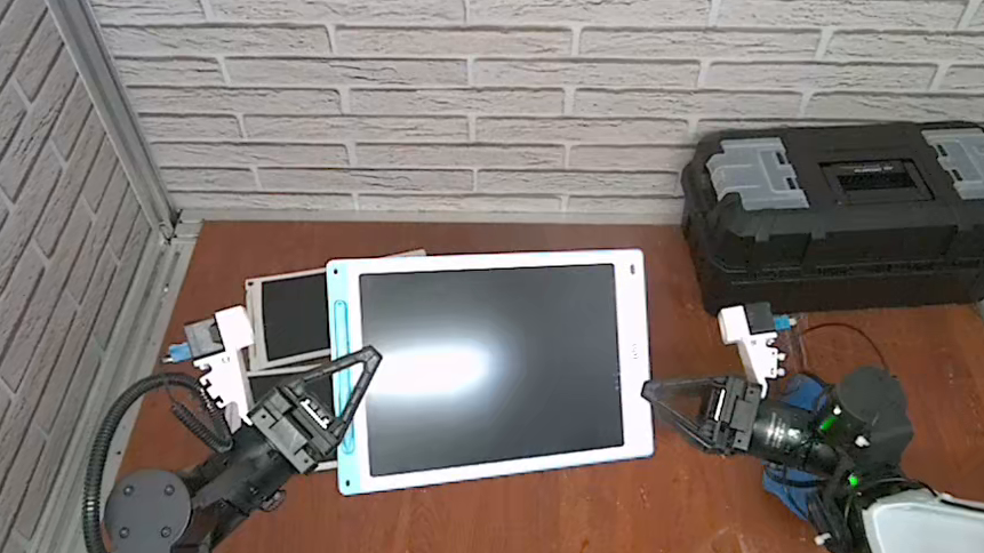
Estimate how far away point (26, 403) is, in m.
0.930
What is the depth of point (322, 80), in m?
1.095
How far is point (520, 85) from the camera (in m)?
1.101
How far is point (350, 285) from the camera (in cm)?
67.0
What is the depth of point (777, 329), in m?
0.778
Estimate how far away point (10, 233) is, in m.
0.893
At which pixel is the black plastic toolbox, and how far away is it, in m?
(778, 219), 0.994 m
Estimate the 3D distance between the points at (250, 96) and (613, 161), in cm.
51.0
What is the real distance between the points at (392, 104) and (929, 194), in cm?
69.7
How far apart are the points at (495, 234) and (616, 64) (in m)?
0.302
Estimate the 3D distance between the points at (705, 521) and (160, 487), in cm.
60.4
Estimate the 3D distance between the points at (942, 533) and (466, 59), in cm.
76.8
